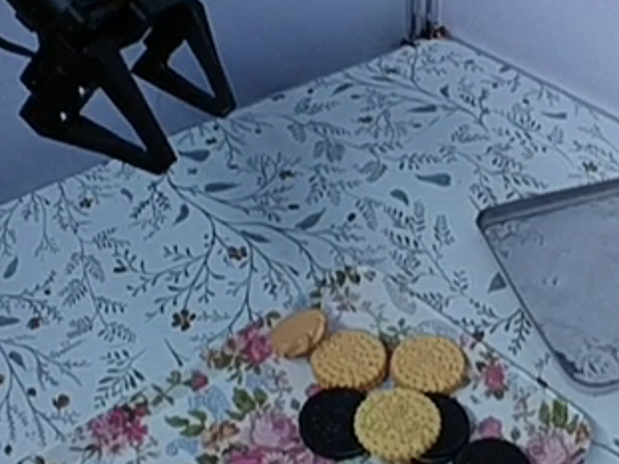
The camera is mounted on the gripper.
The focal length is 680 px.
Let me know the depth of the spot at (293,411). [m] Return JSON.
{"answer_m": 0.406}
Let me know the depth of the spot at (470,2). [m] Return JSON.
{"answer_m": 0.770}
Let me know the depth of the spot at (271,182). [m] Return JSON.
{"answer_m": 0.593}
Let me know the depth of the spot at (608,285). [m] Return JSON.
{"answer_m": 0.459}
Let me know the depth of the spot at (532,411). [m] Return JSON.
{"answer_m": 0.387}
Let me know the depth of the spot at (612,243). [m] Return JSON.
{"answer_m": 0.490}
